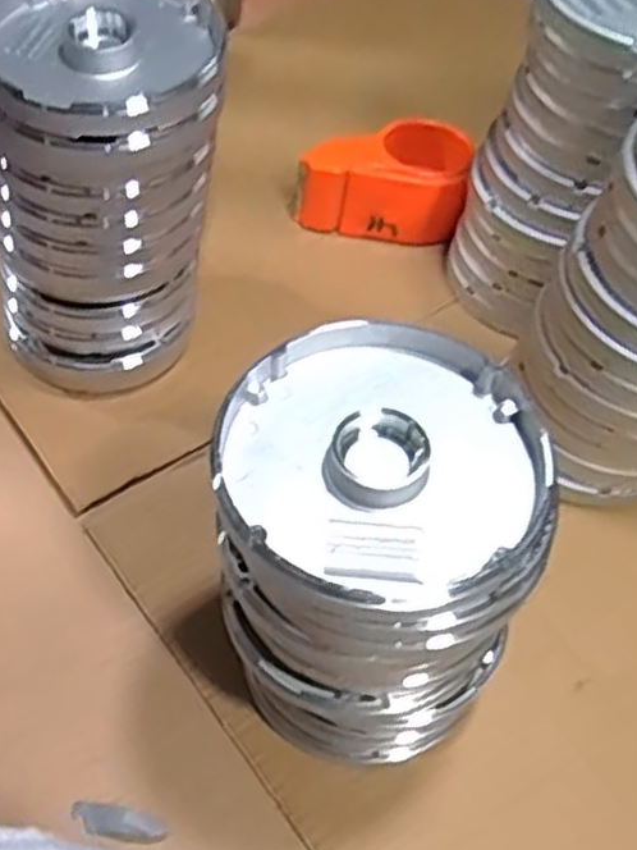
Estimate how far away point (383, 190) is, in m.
0.696
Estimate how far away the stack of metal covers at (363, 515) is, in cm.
45.9
